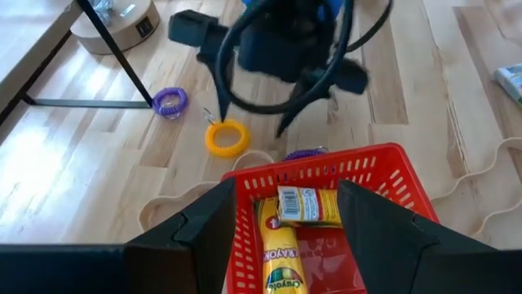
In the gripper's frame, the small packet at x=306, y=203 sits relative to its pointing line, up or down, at 2.4 inches down.
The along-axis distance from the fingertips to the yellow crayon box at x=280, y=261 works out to 2.3 inches.
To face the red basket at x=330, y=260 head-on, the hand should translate 1.9 inches to the right and 4.4 inches down.
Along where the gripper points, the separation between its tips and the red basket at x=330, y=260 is 3.3 inches.
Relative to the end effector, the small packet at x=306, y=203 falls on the right.
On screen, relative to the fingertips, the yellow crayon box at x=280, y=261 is lower.
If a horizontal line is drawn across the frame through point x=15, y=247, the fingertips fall above it.
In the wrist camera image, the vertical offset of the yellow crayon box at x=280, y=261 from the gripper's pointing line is 3.5 inches down.
